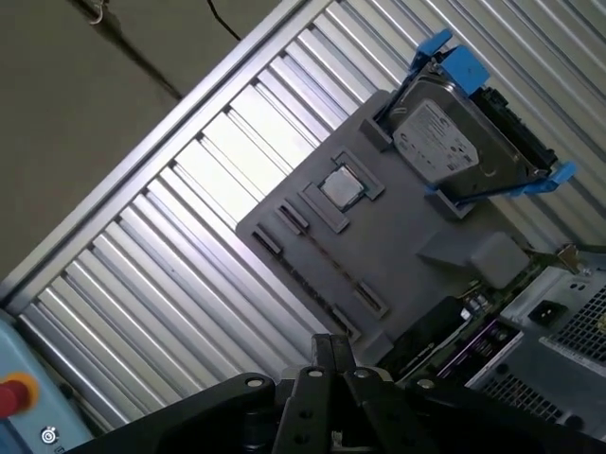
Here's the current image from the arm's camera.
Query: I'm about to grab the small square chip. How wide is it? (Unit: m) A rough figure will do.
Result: 0.03
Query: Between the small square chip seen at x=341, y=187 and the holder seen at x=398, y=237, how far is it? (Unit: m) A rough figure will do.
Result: 0.08
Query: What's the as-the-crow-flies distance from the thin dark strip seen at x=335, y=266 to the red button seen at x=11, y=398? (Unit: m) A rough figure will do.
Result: 0.31
